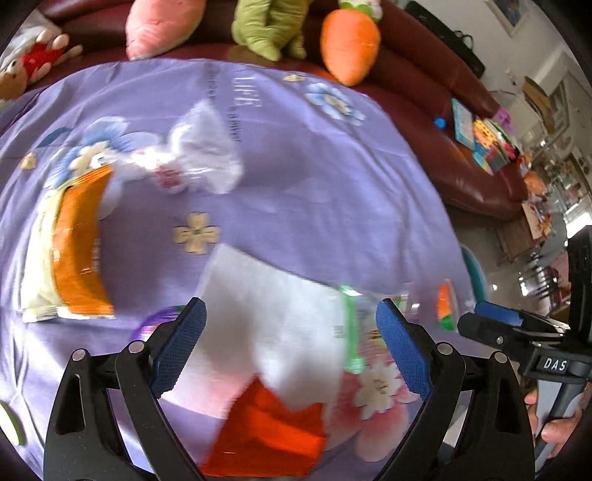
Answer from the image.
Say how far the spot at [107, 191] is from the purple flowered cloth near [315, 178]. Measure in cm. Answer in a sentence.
The 3D distance between the spot at [107, 191] and the purple flowered cloth near [315, 178] comes to 23.2 cm.

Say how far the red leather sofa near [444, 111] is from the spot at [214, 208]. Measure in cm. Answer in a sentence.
The 3D distance between the red leather sofa near [444, 111] and the spot at [214, 208] comes to 143.5 cm.

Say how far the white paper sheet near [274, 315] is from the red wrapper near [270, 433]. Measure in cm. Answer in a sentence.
The 3D distance between the white paper sheet near [274, 315] and the red wrapper near [270, 433] comes to 9.5 cm.

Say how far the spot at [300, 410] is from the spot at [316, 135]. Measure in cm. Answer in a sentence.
The 3D distance between the spot at [300, 410] and the spot at [316, 135] comes to 32.7 cm.

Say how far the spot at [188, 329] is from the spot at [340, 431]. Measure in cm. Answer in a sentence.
The 3D distance between the spot at [188, 329] and the spot at [340, 431] comes to 16.8 cm.

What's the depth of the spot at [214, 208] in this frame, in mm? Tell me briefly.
The depth of the spot at [214, 208] is 200 mm.

